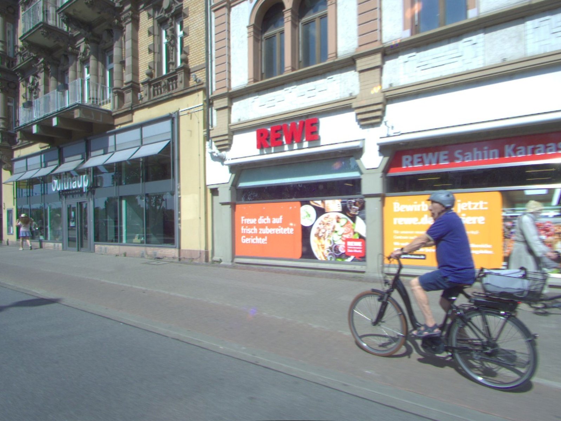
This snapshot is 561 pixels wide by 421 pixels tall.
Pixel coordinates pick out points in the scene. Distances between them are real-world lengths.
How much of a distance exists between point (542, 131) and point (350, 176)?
3.91m

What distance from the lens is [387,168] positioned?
793 centimetres

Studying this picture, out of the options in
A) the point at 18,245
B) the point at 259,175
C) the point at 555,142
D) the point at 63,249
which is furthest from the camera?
the point at 18,245

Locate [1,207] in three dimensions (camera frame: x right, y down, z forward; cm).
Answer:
(-1938, -22, 2470)

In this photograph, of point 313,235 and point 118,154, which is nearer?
point 313,235

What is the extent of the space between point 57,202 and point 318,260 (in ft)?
50.4

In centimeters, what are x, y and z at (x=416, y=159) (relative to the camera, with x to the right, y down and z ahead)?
(303, -109, 761)

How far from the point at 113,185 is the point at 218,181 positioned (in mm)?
5713

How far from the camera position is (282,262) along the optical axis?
31.5 ft

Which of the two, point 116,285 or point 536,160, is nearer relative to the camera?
point 536,160

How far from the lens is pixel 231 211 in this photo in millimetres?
10594

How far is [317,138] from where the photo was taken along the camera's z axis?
866 centimetres

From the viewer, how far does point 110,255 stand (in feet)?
43.9

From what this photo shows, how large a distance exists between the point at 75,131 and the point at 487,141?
16.8m

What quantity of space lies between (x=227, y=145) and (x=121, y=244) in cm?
642

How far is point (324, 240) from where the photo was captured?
8897 mm

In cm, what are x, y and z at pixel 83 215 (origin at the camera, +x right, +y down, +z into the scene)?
(-884, 25, 1582)

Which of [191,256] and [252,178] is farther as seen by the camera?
[191,256]

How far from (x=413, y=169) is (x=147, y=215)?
9456mm

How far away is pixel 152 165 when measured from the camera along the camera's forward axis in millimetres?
14875

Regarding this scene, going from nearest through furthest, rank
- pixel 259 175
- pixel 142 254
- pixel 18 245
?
pixel 259 175 → pixel 142 254 → pixel 18 245

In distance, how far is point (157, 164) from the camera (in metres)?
15.1

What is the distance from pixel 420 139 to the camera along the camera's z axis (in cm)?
713
